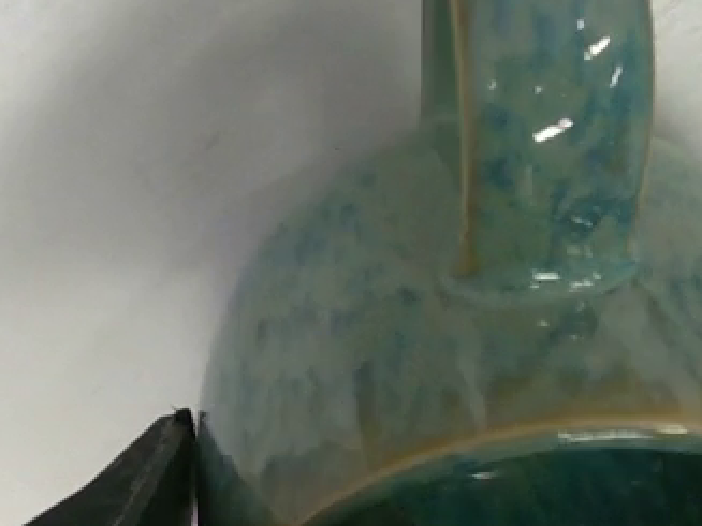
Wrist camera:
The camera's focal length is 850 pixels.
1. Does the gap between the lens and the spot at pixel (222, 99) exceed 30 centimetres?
no
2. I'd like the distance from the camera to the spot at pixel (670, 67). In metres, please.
0.157 metres or so.
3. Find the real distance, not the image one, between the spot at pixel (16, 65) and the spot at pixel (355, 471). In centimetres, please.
Close to 10.6 centimetres.
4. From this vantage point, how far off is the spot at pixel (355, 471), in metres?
About 0.093 metres from the camera.
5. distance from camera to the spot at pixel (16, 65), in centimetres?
It's roughly 15.4 centimetres from the lens.
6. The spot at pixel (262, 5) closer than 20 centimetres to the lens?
yes
